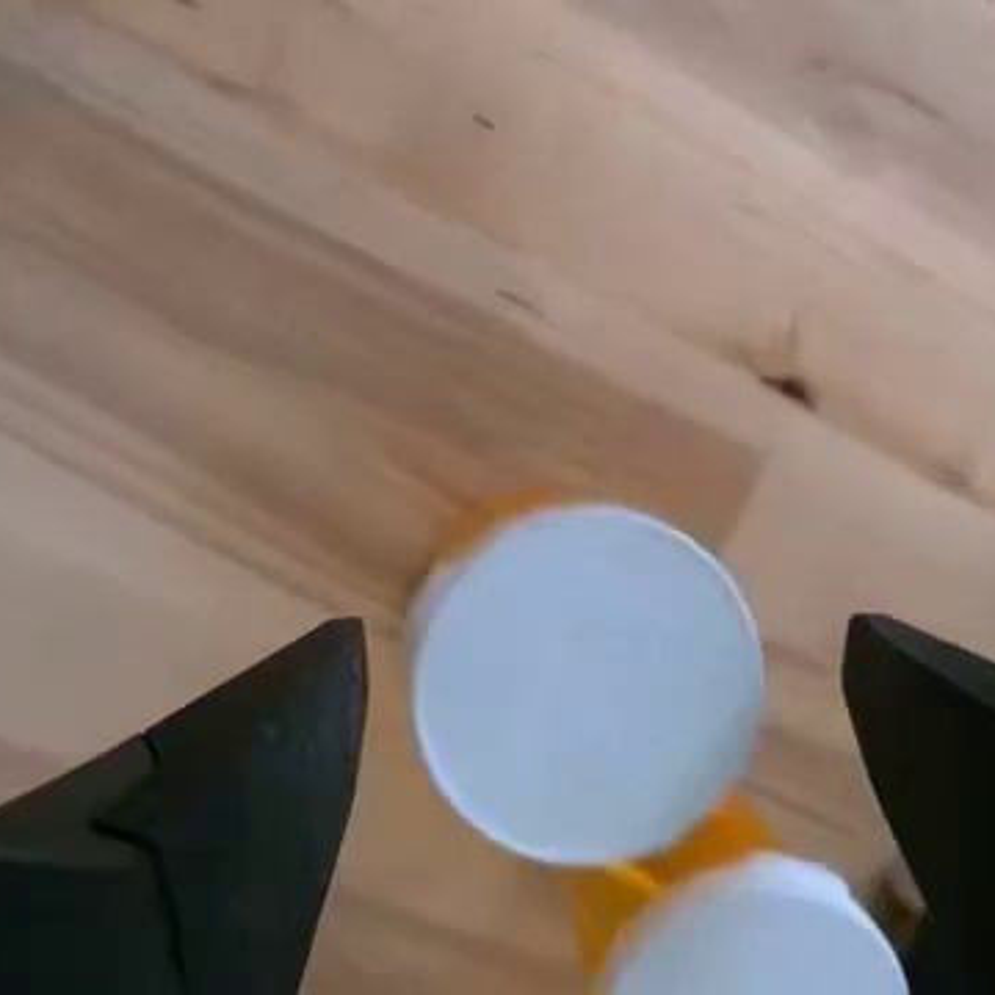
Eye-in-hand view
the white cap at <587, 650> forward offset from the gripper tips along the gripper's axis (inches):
0.5
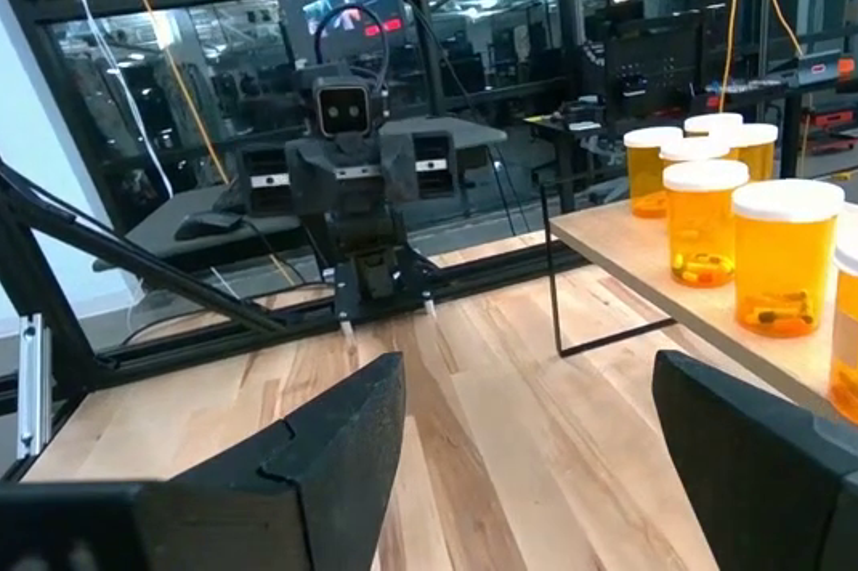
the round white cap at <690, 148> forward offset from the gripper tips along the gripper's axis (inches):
11.2
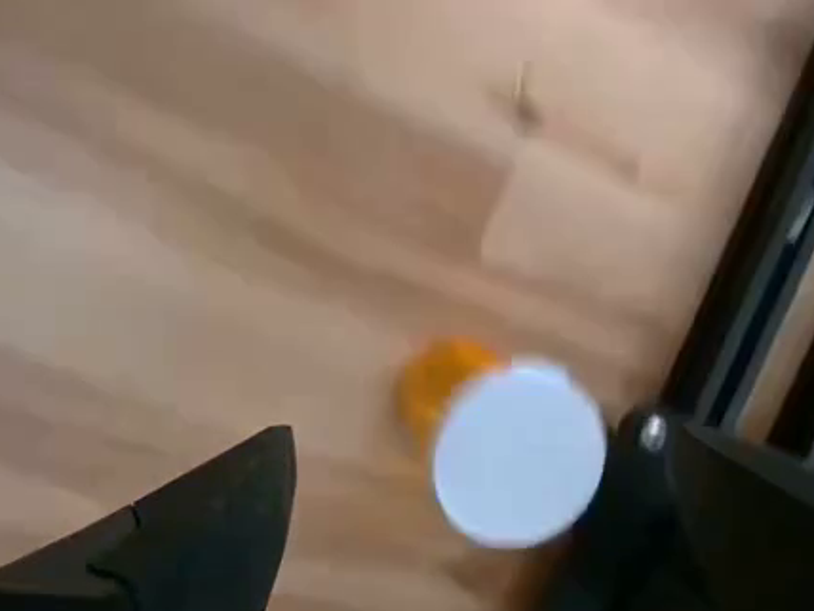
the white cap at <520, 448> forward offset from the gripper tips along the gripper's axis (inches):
1.7
